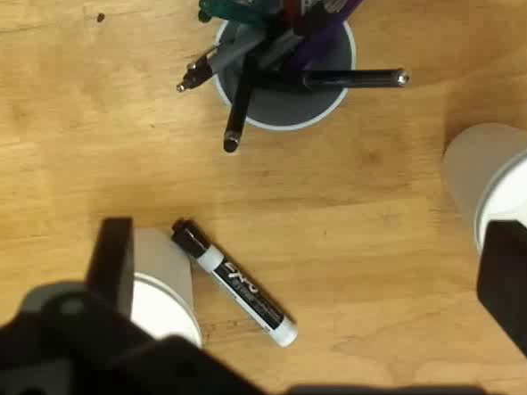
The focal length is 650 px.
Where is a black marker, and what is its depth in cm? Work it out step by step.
Pixel: (237, 285)
Opposite edges: (175, 222), (294, 338)
Size in pixels = √((294 - 175)² + (338 - 222)²) = 166 px
Actual size ≈ 12.3 cm
Depth = focal length · actual size / size in pixels = 650 · 12.3 / 166 = 48.2 cm
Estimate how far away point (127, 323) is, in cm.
11.0
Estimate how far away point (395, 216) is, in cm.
46.3
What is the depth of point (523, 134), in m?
0.391
